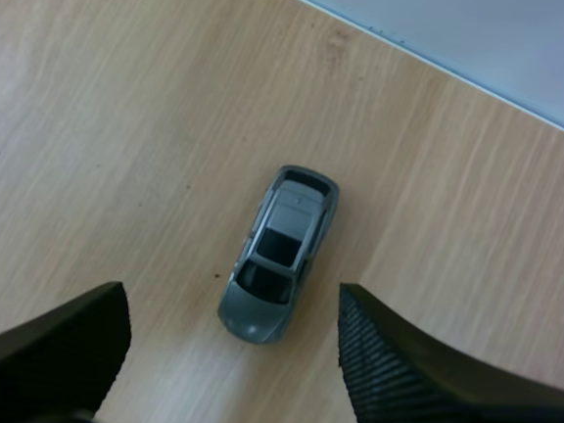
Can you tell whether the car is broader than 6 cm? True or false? false
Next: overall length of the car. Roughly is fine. 7 cm
